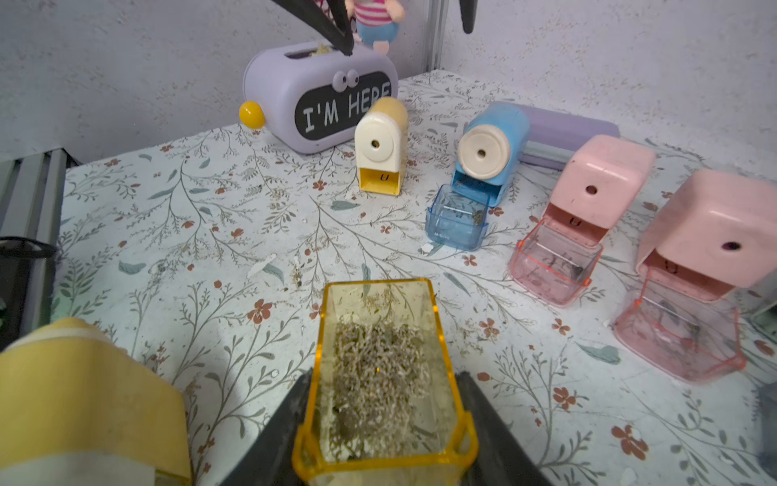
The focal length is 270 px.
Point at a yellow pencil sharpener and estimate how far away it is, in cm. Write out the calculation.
Location: (381, 128)
Edge pixels: (354, 143), (406, 147)
Size in pixels = sqrt((406 - 354)^2 + (147 - 143)^2) = 52 px
Real size ≈ 5.3 cm
Depth = focal length * real size / size in pixels = 270 * 5.3 / 52 = 27.5 cm
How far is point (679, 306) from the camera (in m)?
0.220
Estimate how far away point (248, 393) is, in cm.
17.5
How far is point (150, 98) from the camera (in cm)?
42.3
